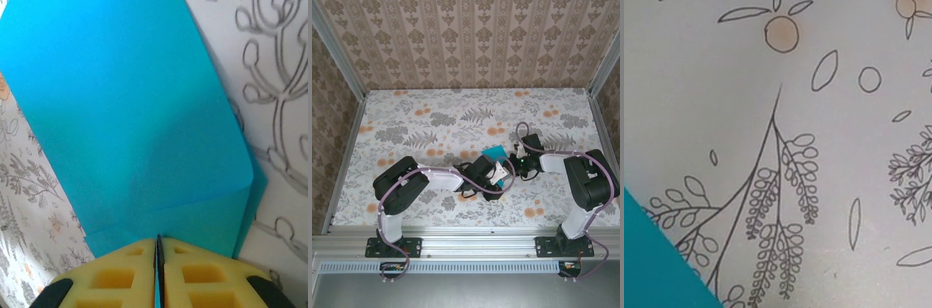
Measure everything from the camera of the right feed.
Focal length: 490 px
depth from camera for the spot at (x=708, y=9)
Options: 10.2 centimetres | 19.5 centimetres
10.2 centimetres
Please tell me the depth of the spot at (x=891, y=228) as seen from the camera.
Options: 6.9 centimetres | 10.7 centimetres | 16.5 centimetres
10.7 centimetres
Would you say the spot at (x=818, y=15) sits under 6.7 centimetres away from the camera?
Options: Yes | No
No
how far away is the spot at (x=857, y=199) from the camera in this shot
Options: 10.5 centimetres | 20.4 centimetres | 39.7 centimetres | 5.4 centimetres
10.5 centimetres
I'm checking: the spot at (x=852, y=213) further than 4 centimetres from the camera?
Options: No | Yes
Yes
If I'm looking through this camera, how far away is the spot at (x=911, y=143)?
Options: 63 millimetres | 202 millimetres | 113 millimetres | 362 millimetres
113 millimetres
